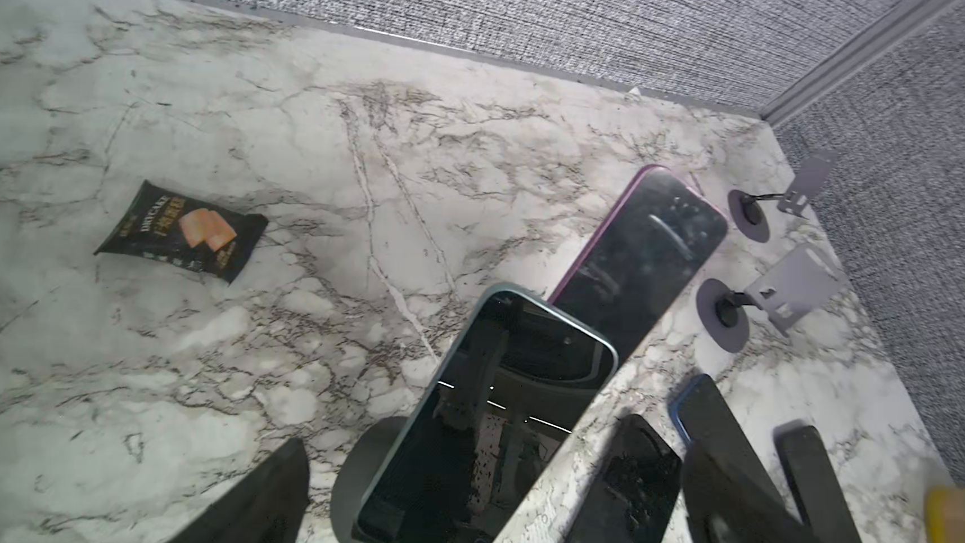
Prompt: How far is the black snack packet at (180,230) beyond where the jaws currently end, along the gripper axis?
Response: About 15.8cm.

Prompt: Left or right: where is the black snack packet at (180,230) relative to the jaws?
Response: Left.

